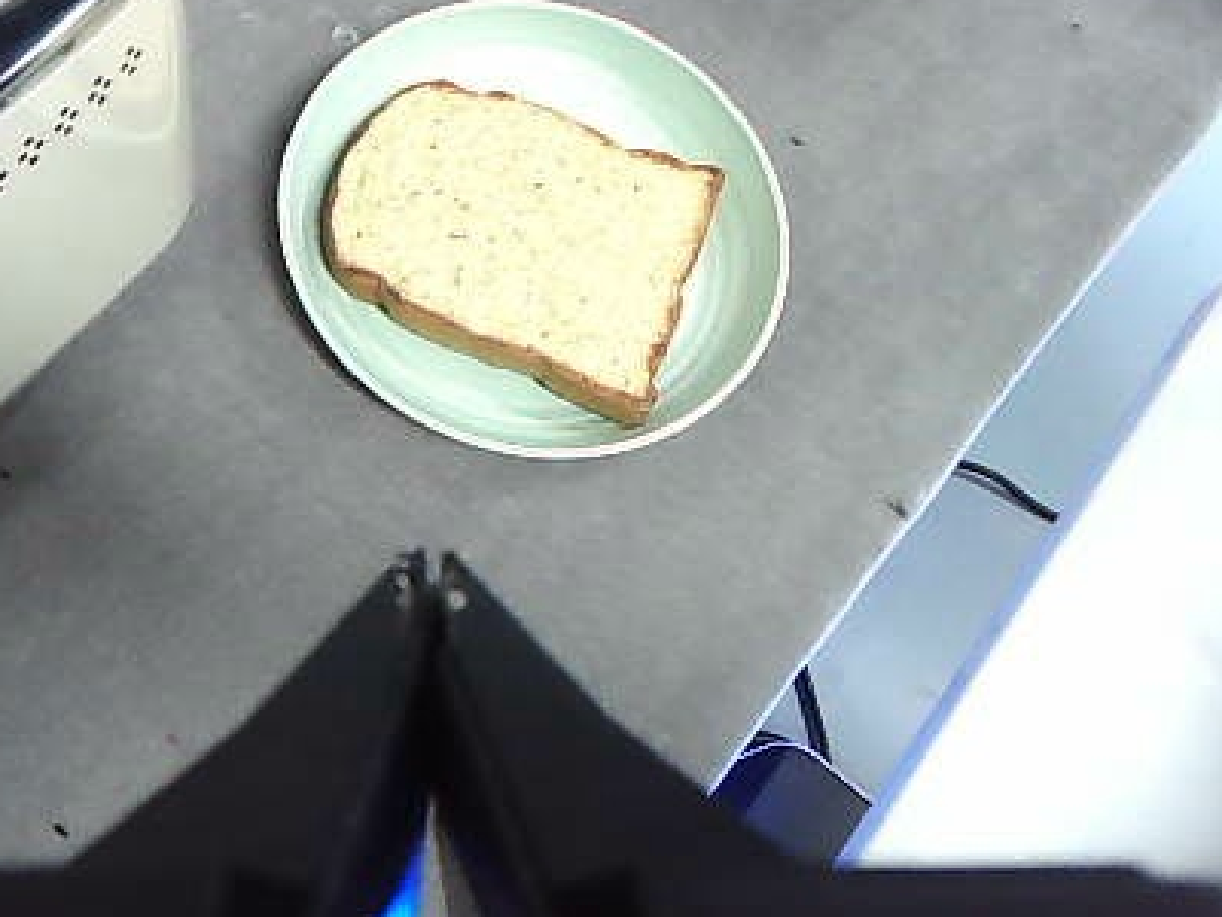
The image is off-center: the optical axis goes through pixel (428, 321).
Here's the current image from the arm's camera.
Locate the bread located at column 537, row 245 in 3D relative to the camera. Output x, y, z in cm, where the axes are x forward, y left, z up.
(52.2, -4.1, 2.9)
